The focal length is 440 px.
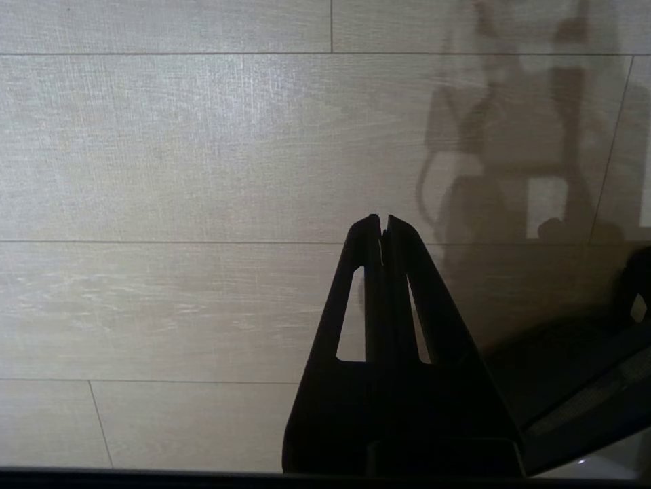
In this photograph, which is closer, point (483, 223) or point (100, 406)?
point (483, 223)

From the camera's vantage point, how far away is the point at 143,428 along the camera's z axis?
618 mm

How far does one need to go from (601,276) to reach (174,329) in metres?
0.509

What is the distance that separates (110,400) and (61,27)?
450 mm

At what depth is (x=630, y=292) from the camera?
463 millimetres

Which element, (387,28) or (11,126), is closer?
(387,28)

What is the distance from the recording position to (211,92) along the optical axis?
0.443 metres

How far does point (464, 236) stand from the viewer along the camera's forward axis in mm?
484

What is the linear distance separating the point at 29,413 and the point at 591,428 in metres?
0.682

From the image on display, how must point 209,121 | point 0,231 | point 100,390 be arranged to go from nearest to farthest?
point 209,121 → point 0,231 → point 100,390

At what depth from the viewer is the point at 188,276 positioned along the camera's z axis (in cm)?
52.2

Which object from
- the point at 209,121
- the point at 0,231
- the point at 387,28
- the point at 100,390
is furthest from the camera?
the point at 100,390

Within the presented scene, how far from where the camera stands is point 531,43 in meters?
0.406

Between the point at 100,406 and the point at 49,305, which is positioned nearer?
the point at 49,305

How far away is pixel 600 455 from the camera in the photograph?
0.935ft

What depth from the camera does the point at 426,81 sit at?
426 mm

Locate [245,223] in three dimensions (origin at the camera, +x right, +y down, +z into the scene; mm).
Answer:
(-87, -24, 493)

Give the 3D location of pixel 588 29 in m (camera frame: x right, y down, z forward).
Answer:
(0.244, -0.199, 0.398)

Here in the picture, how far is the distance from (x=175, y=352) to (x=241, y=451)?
181mm

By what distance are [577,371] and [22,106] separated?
57.4 cm

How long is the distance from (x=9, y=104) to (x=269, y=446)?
0.512 meters

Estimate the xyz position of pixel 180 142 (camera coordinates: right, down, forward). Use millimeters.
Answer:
(-148, -105, 464)

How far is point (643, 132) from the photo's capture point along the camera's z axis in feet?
1.409
